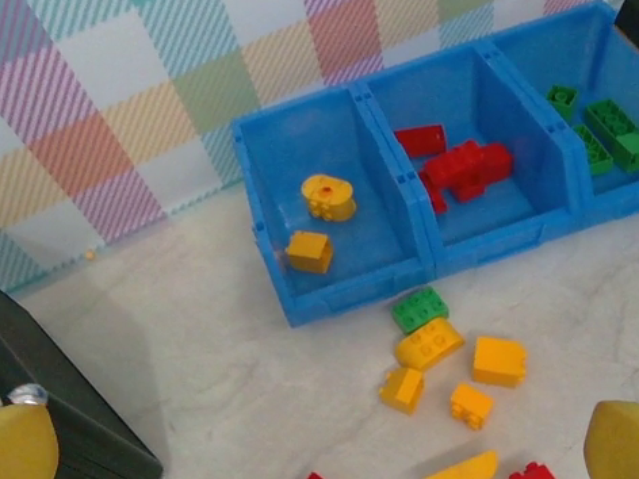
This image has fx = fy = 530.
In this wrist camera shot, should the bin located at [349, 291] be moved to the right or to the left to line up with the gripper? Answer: left
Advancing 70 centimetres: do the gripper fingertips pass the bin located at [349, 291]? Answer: yes
